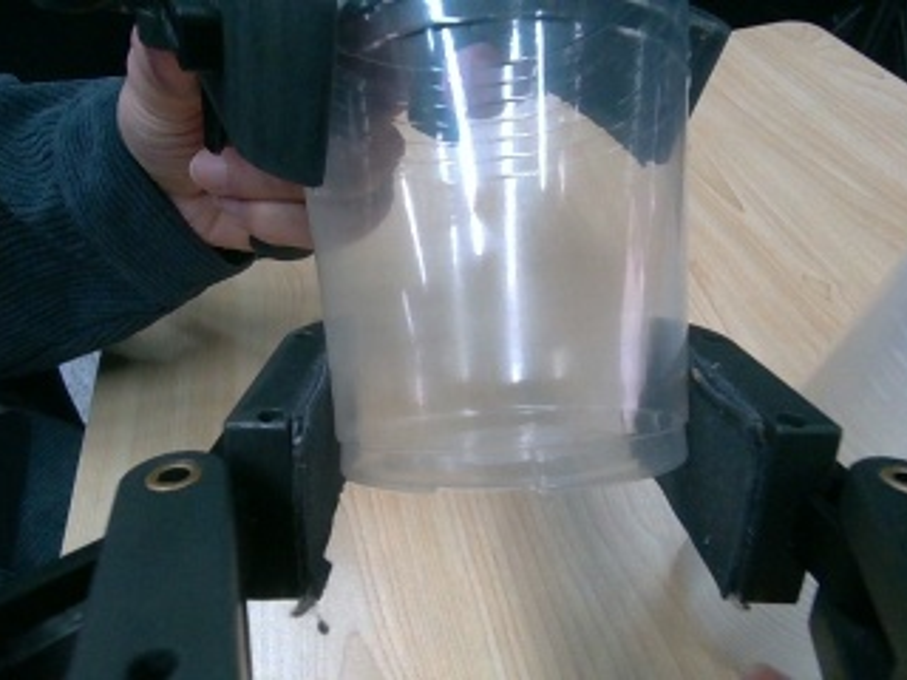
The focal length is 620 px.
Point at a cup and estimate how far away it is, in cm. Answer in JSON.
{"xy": [494, 202], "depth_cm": 7.4}
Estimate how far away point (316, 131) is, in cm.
7.8
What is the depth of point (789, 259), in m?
0.362
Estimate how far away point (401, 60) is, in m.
0.073
